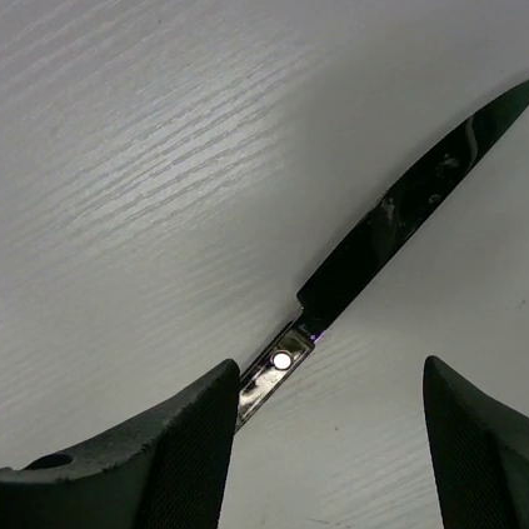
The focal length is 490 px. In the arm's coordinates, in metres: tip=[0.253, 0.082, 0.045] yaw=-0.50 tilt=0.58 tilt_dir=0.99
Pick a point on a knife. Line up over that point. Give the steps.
Knife: pixel (413, 199)
Where the gripper would land: (322, 327)
Offset right in the image ≈ 0.031 m
Offset up in the image ≈ 0.047 m
Image right, in the arm's axes = (cos(yaw), sin(yaw)) = (cos(-0.50), sin(-0.50)) = (0.878, -0.479)
Image up, in the arm's axes = (-sin(yaw), cos(yaw)) = (0.479, 0.878)
Move = offset right · image right + offset up · image up = 0.031 · (0.878, -0.479) + 0.047 · (0.479, 0.878) = (0.050, 0.026) m
New position = tip + move = (0.253, 0.082) + (0.050, 0.026) = (0.303, 0.108) m
Length of the move = √(0.050² + 0.026²) = 0.056 m
Lined up to begin with (within 0.02 m)? 0.056 ≥ 0.02, so no
